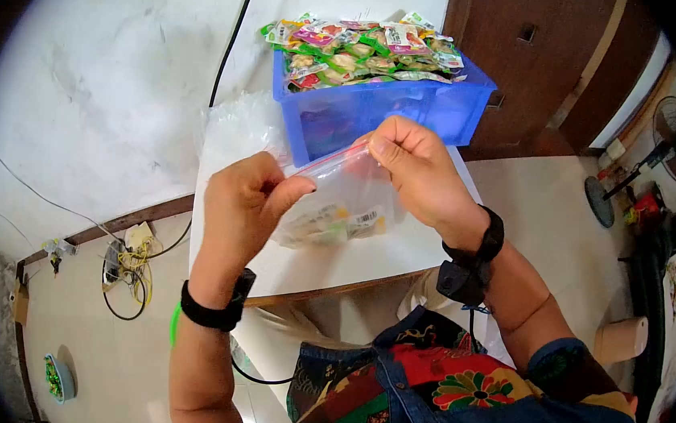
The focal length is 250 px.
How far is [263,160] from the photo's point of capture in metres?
0.19

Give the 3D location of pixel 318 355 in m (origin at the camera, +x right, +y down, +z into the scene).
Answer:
(-0.038, 0.269, 0.409)

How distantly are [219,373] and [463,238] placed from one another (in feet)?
0.92

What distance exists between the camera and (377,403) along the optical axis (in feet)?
0.67

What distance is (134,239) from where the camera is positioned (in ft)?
3.08

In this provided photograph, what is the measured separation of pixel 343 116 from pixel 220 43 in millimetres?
388

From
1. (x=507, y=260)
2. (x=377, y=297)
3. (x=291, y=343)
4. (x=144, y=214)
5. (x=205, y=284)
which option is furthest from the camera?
(x=144, y=214)

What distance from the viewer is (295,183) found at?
0.20 m

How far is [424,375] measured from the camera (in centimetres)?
22.7

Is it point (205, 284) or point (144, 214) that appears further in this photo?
point (144, 214)

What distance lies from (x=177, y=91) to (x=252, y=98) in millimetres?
272

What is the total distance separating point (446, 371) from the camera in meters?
0.22

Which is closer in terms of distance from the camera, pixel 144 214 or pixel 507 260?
pixel 507 260

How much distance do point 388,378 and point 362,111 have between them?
1.362 ft

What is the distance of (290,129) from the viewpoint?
407 mm

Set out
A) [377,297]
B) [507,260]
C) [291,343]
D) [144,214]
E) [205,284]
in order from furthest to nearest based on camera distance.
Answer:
[144,214] > [377,297] > [291,343] > [507,260] > [205,284]

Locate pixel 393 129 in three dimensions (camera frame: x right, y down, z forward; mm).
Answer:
(48, -72, 205)

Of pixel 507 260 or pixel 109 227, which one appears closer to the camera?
pixel 507 260

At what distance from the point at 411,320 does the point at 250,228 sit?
0.40 meters

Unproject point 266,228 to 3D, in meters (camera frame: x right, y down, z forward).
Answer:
(-0.059, 0.014, 0.202)

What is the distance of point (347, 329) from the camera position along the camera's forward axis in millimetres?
819

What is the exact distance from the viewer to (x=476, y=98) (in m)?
0.40

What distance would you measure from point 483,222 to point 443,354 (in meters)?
0.19
